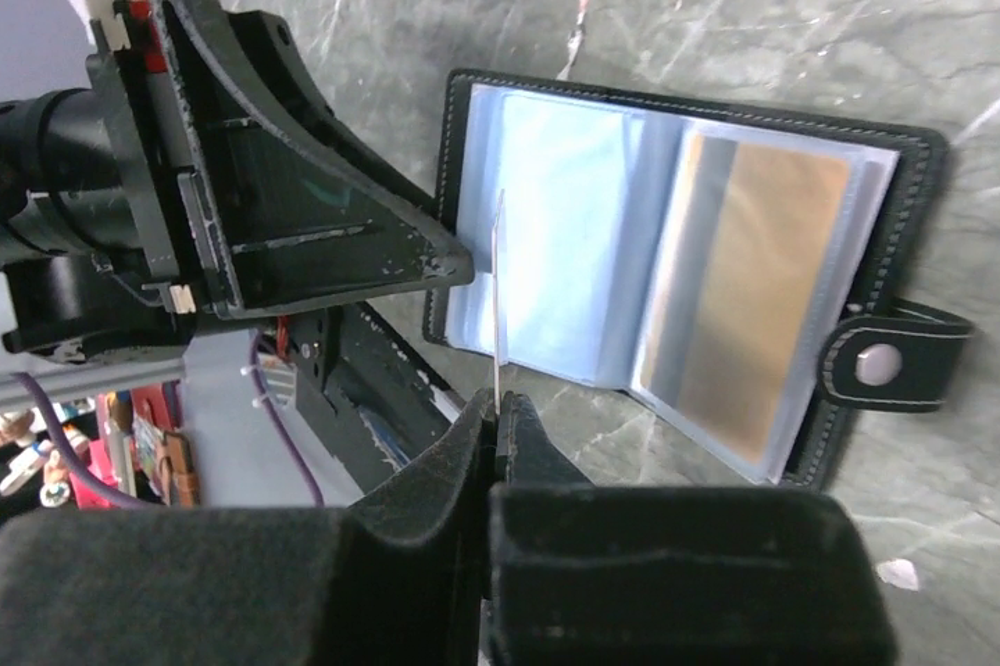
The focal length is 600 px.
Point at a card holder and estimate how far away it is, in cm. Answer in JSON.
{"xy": [871, 364], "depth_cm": 14.1}
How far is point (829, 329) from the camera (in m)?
0.15
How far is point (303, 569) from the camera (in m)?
0.03
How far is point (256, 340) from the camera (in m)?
0.51
